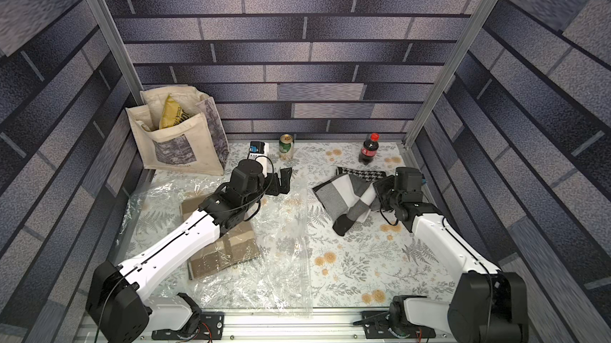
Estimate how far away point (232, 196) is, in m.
0.58
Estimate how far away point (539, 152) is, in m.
0.65
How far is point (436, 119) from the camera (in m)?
1.07
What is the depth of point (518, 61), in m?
0.71
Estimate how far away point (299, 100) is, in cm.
111.0
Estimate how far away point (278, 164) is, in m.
1.15
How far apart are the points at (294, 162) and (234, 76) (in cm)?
44.4
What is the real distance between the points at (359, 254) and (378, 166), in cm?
43.6
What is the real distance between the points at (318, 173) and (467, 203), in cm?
53.5
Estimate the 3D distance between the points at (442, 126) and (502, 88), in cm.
28.2
